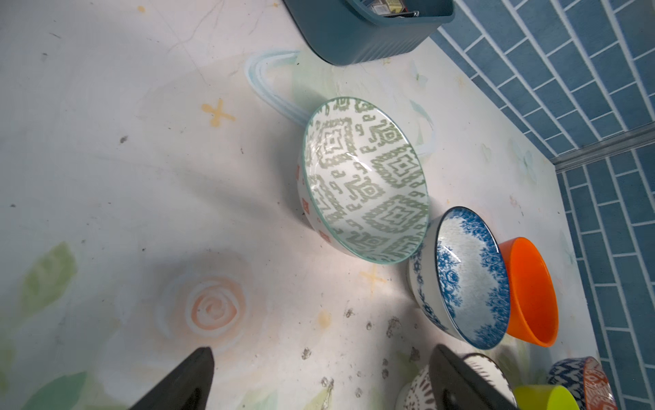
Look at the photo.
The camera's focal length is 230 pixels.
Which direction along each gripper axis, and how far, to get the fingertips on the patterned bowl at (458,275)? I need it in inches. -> right by 5.8 inches / down by 2.9 inches / forward by 5.1 inches
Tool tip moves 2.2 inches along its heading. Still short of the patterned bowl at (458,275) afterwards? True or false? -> true
